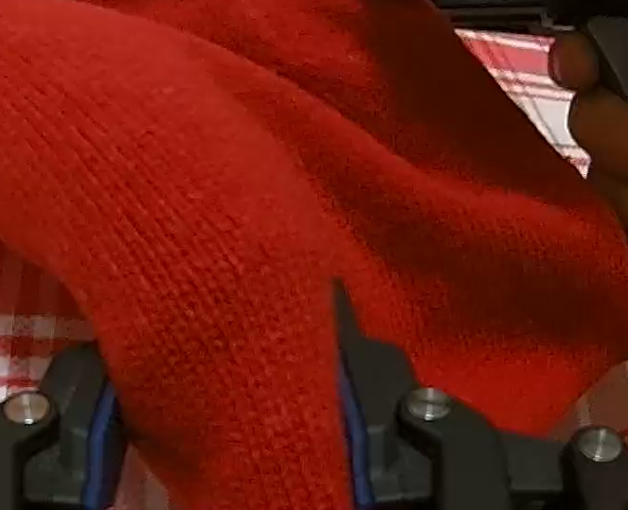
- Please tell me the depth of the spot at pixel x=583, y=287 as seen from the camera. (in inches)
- approximately 6.0 inches
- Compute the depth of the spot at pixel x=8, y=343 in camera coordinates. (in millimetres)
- approximately 170 millimetres
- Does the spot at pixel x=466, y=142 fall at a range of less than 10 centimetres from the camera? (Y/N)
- N
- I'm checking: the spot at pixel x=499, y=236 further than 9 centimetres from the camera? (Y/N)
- Y
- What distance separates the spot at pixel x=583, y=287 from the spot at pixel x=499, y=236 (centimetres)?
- approximately 3.2 centimetres
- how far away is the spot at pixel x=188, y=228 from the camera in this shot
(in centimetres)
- approximately 10.0 centimetres
